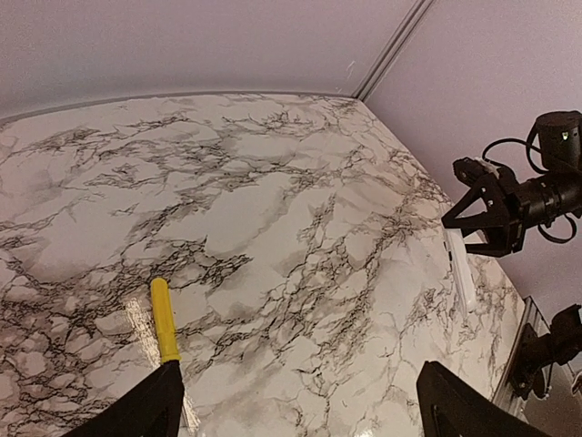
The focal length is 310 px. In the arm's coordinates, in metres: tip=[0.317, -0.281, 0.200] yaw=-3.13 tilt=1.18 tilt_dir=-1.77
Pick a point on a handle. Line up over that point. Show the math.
Handle: at (160, 293)
Going straight down, the gripper lands at: (203, 416)
Offset right in the image ~ -0.057 m
Offset up in the image ~ 0.103 m
Image right, in the arm's axes = (cos(yaw), sin(yaw)) = (cos(-3.13), sin(-3.13)) = (-1.000, -0.012)
Image up, in the arm's axes = (-sin(yaw), cos(yaw)) = (0.012, -1.000)
Move = offset right * image right + offset up * image up = -0.057 * (-1.000, -0.012) + 0.103 * (0.012, -1.000) = (0.058, -0.102) m
Goal = tip + move = (0.317, -0.281) + (0.058, -0.102) = (0.375, -0.383) m
Distance to move = sqrt(0.058**2 + (-0.102)**2) = 0.117 m
Already lined up (within 0.02 m)? 0.117 >= 0.02, so no
